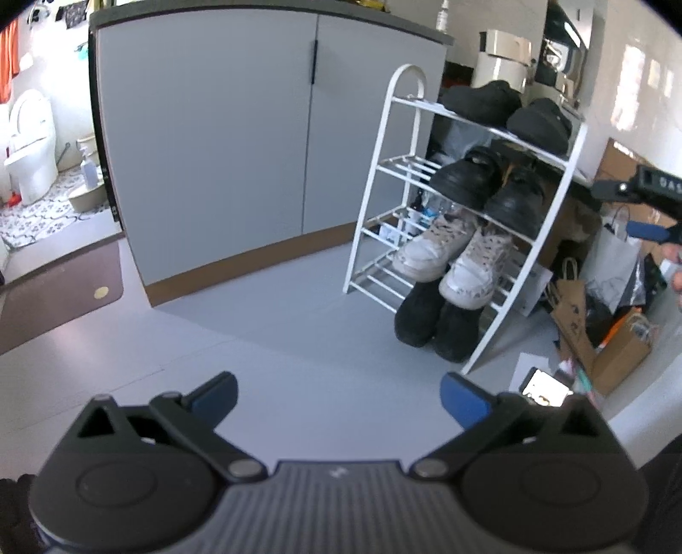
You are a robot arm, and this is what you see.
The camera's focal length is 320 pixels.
- camera-to-point (x=541, y=77) distance: 98cm.
- camera-to-point (x=316, y=198) distance: 87cm.
- straight-line distance point (x=302, y=308) to point (x=541, y=77): 153cm.
